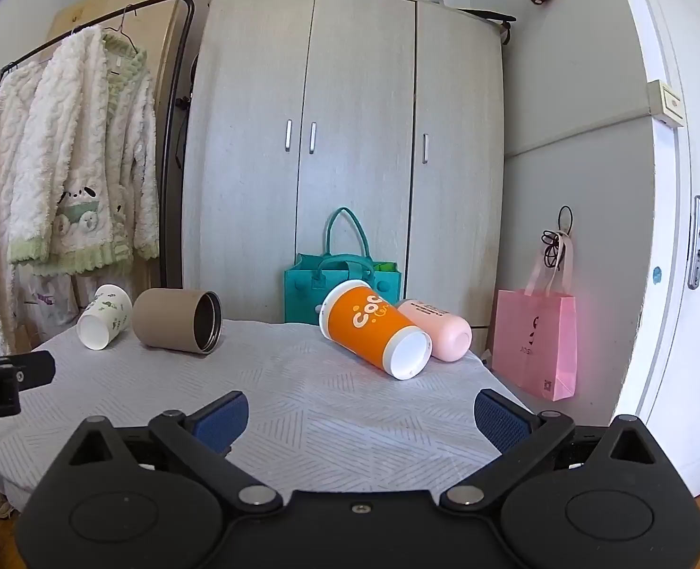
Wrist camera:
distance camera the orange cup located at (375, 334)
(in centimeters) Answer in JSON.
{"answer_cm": 38}

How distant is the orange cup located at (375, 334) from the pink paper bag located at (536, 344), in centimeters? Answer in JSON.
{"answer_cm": 66}

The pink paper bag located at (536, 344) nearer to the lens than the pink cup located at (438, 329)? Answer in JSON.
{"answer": false}

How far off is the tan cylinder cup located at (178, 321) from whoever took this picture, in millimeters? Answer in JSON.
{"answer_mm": 372}

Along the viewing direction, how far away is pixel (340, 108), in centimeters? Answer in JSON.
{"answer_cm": 99}

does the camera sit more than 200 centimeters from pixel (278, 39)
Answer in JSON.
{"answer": false}

